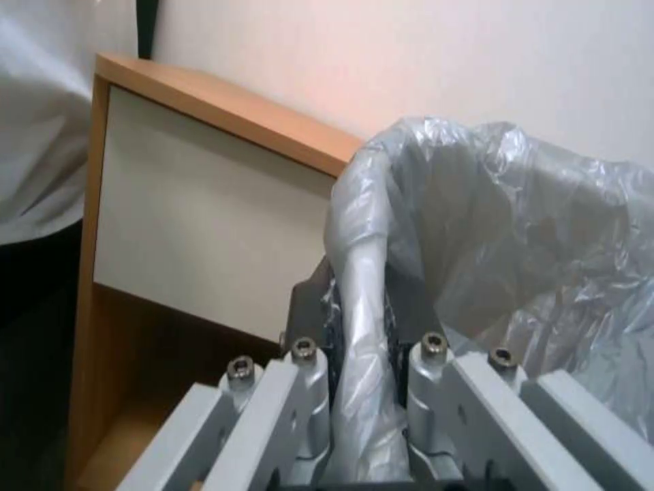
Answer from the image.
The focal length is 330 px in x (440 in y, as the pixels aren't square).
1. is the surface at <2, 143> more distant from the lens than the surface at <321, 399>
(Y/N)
Y.
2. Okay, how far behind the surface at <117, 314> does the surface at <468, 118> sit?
Around 9.1 inches, I think.
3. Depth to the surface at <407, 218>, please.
Maybe 6.0 inches.
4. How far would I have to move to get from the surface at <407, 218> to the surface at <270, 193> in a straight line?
They're about 7.5 inches apart.
